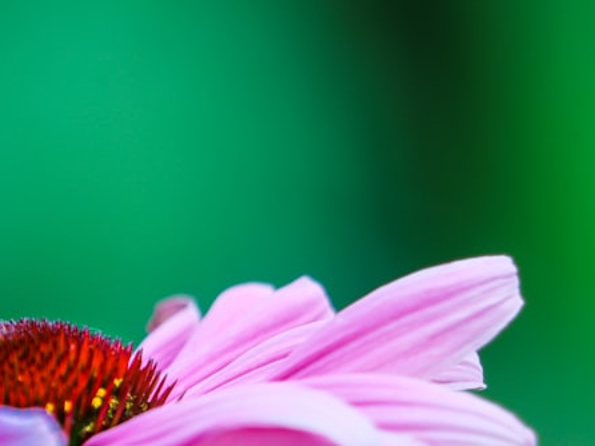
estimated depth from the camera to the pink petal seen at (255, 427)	17.6 cm
